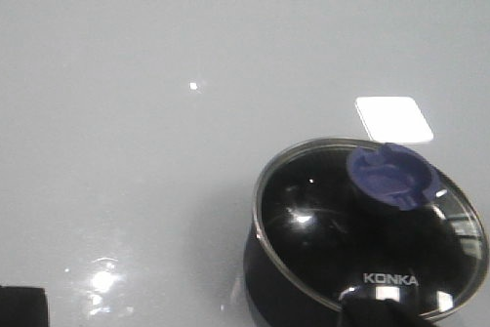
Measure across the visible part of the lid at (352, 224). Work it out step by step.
Physical size ≈ 17.0 cm
Opposite edges: (255, 215), (486, 237)
Size in the image = sqrt((486 - 255)^2 + (237 - 215)^2) = 232 px
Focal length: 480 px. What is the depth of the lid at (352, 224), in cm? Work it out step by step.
Distance = focal length * physical size / size in the image = 480 * 17.0 / 232 = 35.2 cm
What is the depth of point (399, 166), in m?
0.331
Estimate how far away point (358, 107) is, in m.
0.574
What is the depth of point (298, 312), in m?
0.337
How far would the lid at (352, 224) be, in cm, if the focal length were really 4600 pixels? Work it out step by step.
Distance = focal length * physical size / size in the image = 4600 * 17.0 / 232 = 337.1 cm
